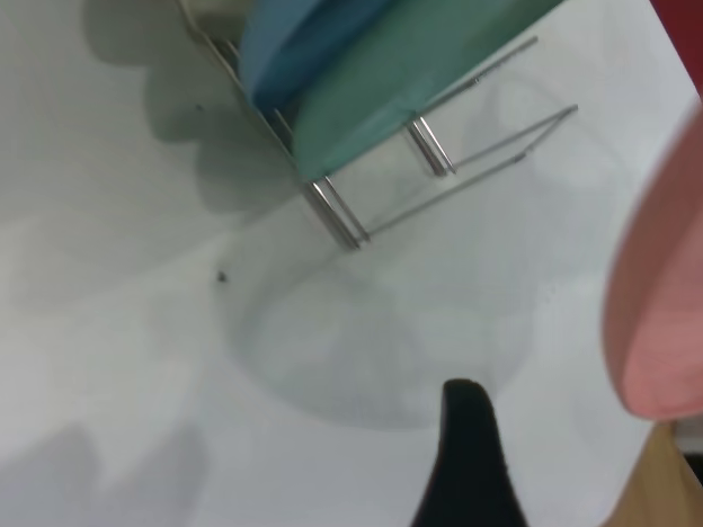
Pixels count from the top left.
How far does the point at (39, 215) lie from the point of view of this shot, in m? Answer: About 0.267 metres.
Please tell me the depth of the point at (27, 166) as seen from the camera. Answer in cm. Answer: About 26.9 centimetres.
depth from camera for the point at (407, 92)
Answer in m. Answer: About 0.228 metres.
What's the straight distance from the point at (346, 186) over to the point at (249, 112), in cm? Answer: About 6.2 centimetres.
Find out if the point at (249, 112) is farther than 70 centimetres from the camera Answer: No.
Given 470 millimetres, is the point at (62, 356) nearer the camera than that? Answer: Yes.
